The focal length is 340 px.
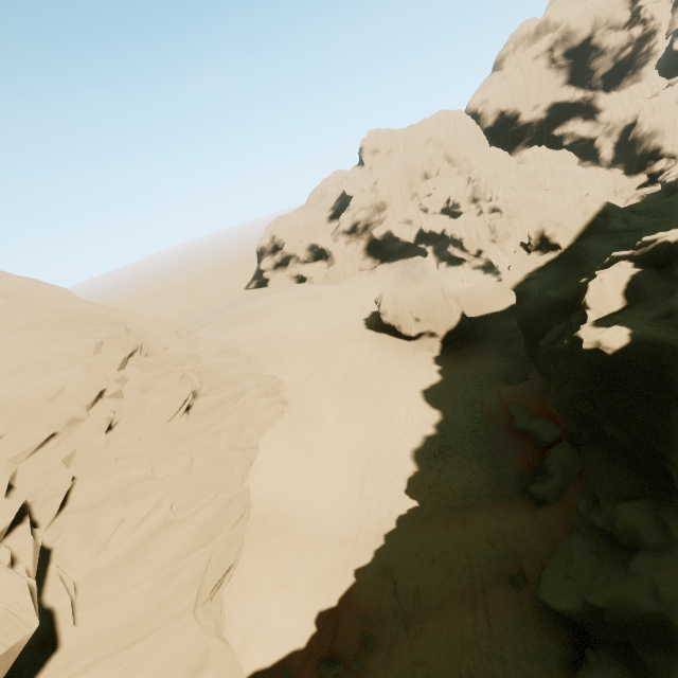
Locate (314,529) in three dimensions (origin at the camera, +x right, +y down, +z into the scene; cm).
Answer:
(-125, 952, 1697)

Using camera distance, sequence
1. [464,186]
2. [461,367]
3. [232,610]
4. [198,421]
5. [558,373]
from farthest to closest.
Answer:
[464,186]
[461,367]
[198,421]
[558,373]
[232,610]

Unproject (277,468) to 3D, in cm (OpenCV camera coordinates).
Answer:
(-351, 735, 1920)

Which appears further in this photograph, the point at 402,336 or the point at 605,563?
the point at 402,336

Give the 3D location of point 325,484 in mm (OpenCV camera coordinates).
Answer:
(-782, 8600, 20016)

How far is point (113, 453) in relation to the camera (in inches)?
531

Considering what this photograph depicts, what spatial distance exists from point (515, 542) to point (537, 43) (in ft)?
358

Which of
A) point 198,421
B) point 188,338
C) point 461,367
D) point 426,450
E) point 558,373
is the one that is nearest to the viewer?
point 558,373

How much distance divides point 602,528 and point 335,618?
1012 cm

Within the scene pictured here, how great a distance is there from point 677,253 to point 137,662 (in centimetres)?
2109

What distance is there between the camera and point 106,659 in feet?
24.7

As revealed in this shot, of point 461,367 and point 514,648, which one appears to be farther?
point 461,367

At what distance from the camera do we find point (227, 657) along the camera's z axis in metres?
9.88

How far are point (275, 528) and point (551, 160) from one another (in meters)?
87.7

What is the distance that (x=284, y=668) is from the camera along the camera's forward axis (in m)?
11.0

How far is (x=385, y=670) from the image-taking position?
11188 mm

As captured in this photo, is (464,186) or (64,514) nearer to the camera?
(64,514)

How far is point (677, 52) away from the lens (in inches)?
3113

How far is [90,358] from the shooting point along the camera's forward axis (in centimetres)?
1524

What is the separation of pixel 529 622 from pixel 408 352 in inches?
938

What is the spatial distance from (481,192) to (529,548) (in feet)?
174

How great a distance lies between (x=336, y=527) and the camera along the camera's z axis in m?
17.6

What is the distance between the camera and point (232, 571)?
13000mm
